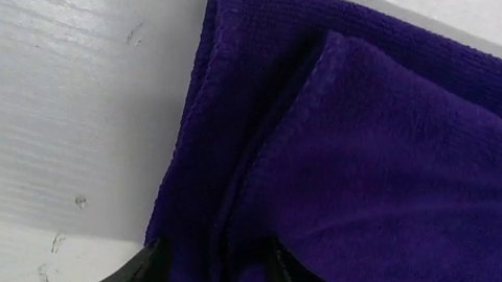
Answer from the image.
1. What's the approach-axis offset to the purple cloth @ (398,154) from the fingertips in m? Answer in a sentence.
That'd be 0.009 metres.
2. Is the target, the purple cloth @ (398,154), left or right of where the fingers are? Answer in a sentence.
Pretty sure it's right.
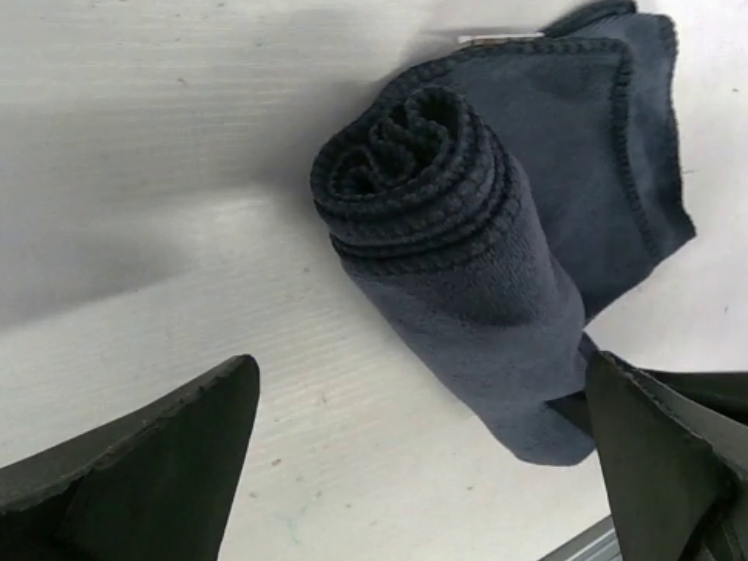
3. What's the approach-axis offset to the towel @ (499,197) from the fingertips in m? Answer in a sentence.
That'd be 0.036 metres.
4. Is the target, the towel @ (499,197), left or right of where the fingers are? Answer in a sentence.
Pretty sure it's right.
